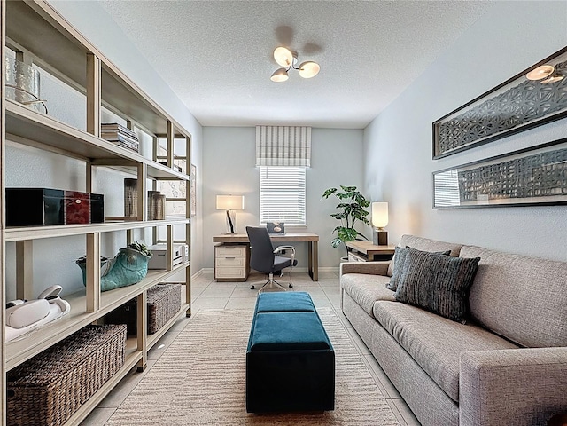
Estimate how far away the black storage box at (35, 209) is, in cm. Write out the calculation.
Endpoints: (5, 207), (64, 207)
True size ≈ 24.8 cm
Apparent size = 64 - 5 = 59 px
Focal length ≈ 290 px
Depth = focal length × true size / apparent size = 290 × 24.8 / 59 = 121.9 cm
